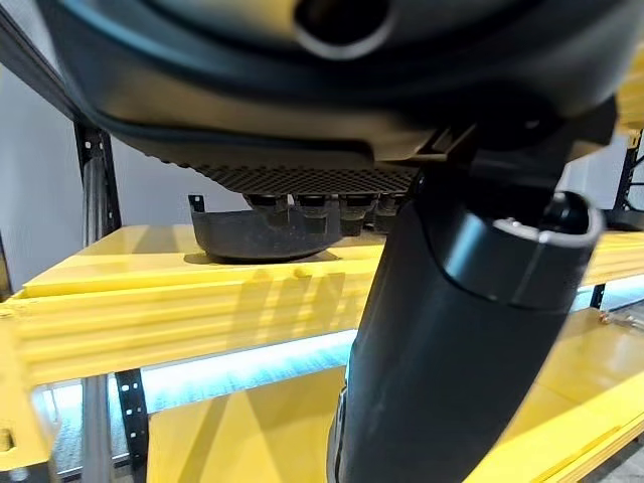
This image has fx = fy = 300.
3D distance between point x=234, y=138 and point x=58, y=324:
7 inches
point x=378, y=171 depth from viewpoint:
3 inches
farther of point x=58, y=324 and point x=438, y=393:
point x=58, y=324
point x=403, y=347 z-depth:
3 inches
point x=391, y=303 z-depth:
3 inches
